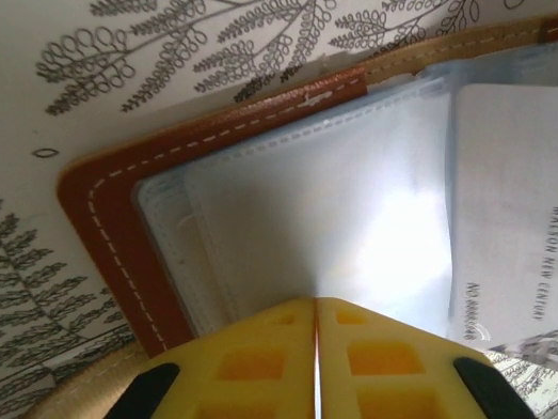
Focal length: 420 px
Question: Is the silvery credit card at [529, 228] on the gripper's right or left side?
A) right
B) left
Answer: A) right

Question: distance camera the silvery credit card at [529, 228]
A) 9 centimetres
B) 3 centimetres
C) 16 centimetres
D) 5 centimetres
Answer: A) 9 centimetres

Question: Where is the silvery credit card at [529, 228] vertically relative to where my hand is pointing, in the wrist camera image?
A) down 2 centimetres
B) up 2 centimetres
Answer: B) up 2 centimetres

